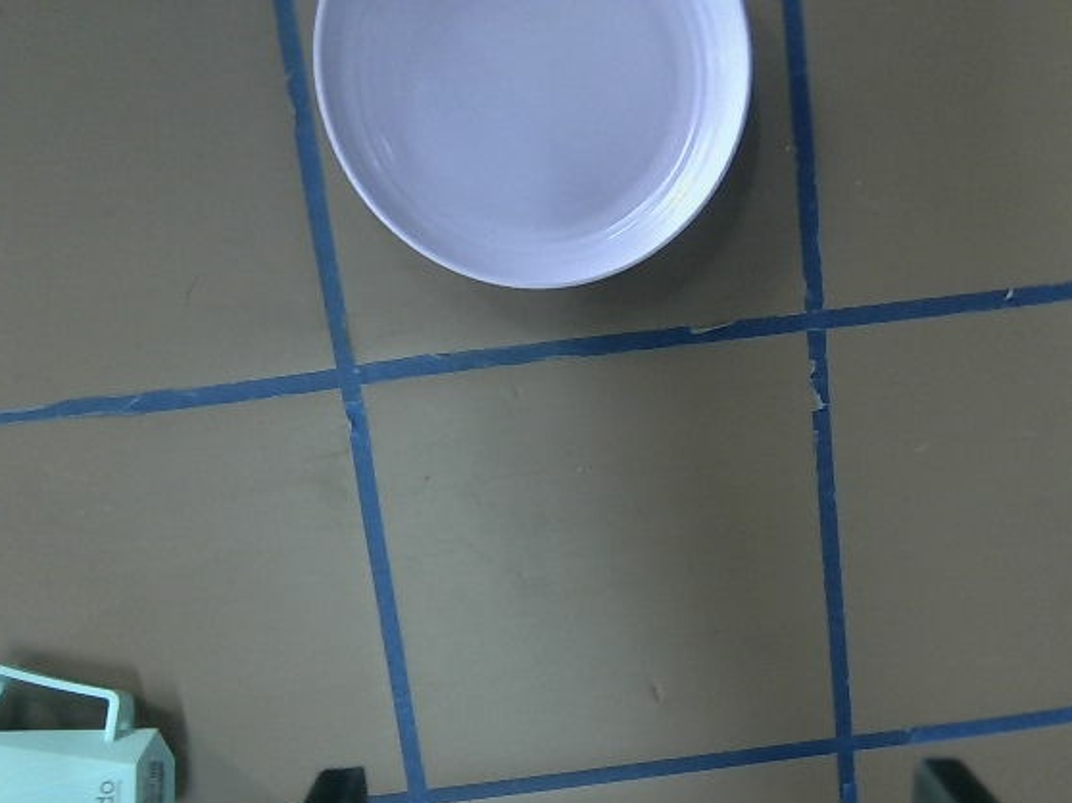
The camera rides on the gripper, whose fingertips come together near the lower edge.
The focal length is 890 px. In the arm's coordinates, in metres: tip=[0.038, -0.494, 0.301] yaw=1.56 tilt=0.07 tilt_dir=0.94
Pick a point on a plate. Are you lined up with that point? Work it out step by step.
Plate: pixel (536, 143)
Spot straight below the gripper: (557, 481)
Offset right in the picture ≈ -0.007 m
Offset up in the picture ≈ 0.170 m
Picture right, in the arm's axes = (cos(yaw), sin(yaw)) = (cos(1.56), sin(1.56)) = (0.011, 1.000)
Picture up, in the arm's axes = (-sin(yaw), cos(yaw)) = (-1.000, 0.011)
Move = offset right · picture right + offset up · picture up = -0.007 · (0.011, 1.000) + 0.170 · (-1.000, 0.011) = (-0.170, -0.005) m
Target = tip + move = (0.038, -0.494) + (-0.170, -0.005) = (-0.132, -0.499) m
Distance to move = √((-0.170)² + (-0.005)²) = 0.170 m
Lined up (within 0.02 m)? 0.170 ≥ 0.02, so no
